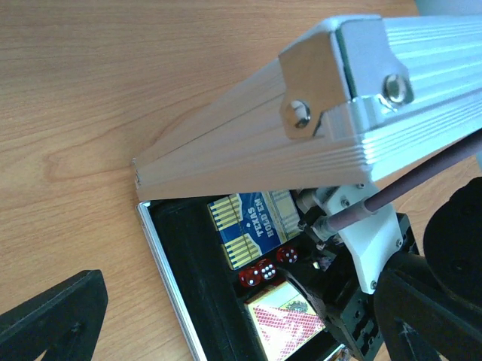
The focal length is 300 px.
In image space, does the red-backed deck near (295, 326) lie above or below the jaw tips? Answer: below
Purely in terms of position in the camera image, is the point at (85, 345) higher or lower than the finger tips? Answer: lower
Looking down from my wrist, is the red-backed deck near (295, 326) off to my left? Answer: no
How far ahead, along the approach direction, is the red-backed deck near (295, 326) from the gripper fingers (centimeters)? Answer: 12.5 cm
